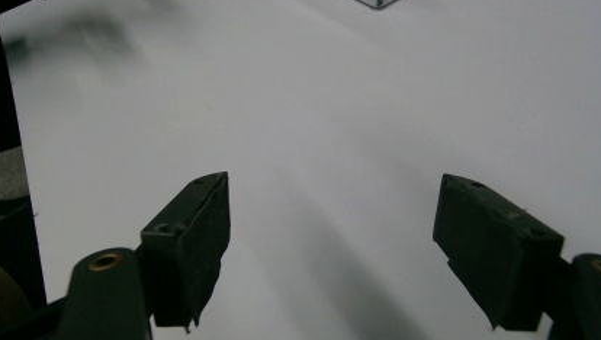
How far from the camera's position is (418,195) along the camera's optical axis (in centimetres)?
16.6

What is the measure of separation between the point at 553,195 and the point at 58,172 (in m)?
0.318

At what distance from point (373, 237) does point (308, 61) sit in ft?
0.500

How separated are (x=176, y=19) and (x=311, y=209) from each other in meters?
0.282

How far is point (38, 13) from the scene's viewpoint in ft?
1.375

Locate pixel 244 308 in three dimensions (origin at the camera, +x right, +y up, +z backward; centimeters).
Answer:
(-2.7, -6.7, -15.3)

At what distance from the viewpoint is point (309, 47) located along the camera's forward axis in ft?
0.851

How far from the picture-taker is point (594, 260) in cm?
6.3

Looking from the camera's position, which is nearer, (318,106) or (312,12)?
(318,106)

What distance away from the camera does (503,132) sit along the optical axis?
176 millimetres

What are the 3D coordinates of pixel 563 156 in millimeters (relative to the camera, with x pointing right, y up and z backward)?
(136, 7, -161)

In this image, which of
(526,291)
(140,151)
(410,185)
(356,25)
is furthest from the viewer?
(356,25)

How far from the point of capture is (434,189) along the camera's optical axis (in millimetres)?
166

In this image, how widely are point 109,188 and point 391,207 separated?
18.8 cm

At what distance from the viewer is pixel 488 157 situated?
17.0 centimetres

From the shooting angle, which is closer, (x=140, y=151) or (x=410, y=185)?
(x=410, y=185)

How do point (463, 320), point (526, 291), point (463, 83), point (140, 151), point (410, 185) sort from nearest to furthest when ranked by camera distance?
point (526, 291), point (463, 320), point (410, 185), point (463, 83), point (140, 151)

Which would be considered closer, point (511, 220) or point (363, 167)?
point (511, 220)

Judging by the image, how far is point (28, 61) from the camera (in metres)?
0.347

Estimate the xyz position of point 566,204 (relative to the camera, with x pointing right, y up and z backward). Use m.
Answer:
(0.126, -0.016, -0.148)

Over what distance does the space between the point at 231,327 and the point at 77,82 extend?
0.290 meters

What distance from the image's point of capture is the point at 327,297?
0.485ft

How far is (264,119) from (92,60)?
0.229 metres
